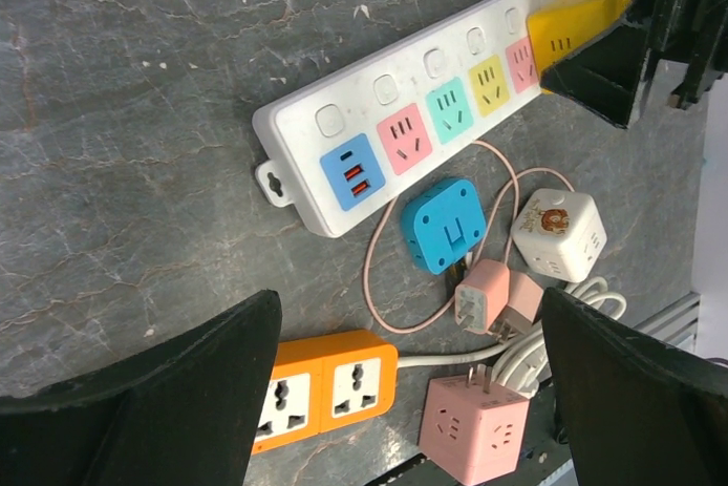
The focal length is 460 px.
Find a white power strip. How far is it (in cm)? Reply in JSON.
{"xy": [360, 131], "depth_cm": 25.6}
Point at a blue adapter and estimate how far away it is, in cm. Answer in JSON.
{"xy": [443, 217], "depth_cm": 32.6}
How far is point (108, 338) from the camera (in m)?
0.219
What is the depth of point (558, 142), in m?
0.429
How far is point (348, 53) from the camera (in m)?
0.277
